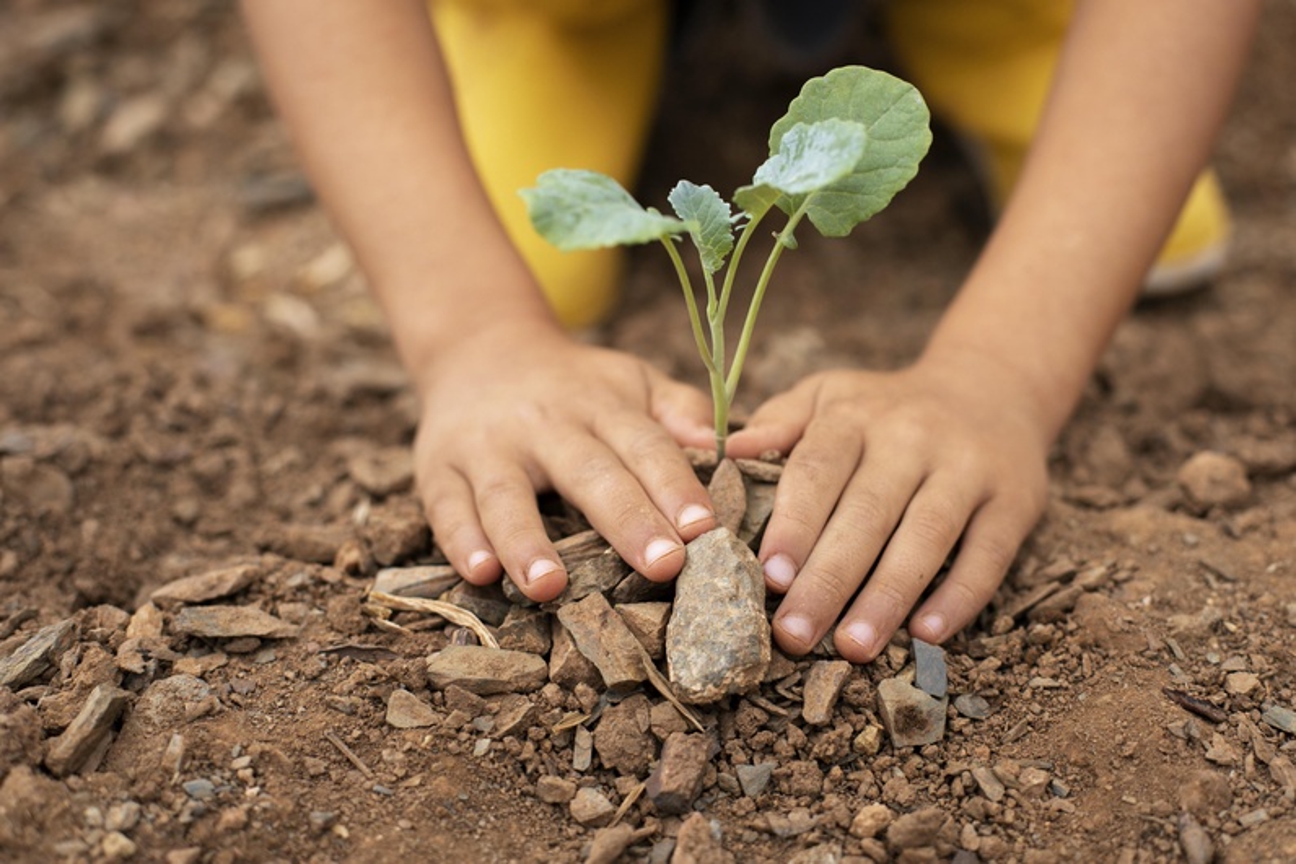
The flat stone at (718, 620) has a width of 2.7 cm.
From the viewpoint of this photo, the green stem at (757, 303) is 51.8 cm away.
